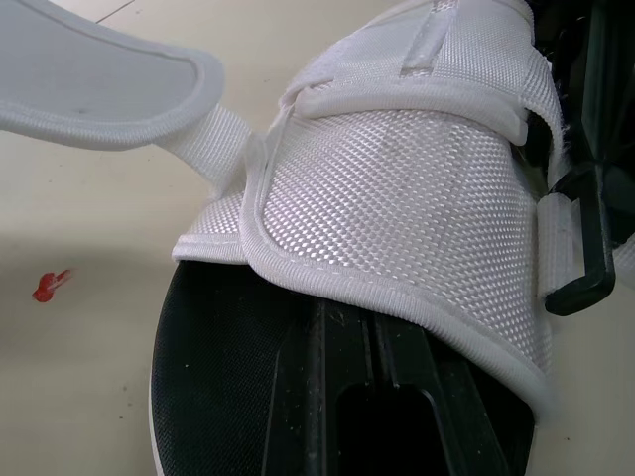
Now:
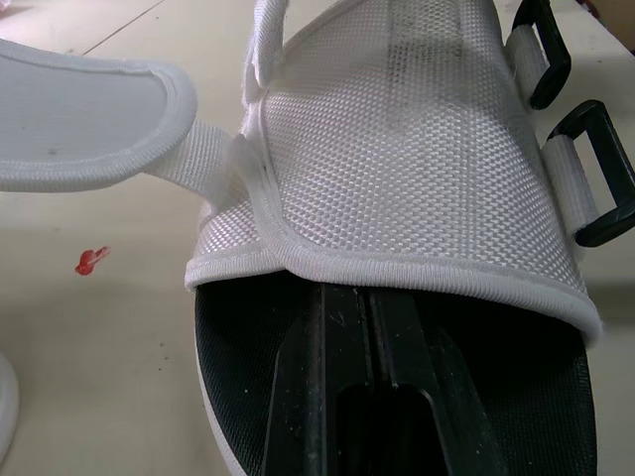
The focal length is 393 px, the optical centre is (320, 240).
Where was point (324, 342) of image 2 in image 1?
on the gripper
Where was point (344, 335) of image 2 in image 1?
on the gripper
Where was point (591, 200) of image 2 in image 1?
moved
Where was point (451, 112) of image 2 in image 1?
moved
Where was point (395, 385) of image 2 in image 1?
on the gripper
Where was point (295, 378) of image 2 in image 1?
on the gripper
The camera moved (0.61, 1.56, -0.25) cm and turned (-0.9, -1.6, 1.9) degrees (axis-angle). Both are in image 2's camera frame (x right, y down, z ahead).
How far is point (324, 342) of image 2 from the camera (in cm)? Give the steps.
Match in image 1: it moves with the camera, so can't triangulate
Estimated depth ≈ 6.2 cm
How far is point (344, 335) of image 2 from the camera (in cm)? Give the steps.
Match in image 1: it moves with the camera, so can't triangulate
Estimated depth ≈ 6.2 cm
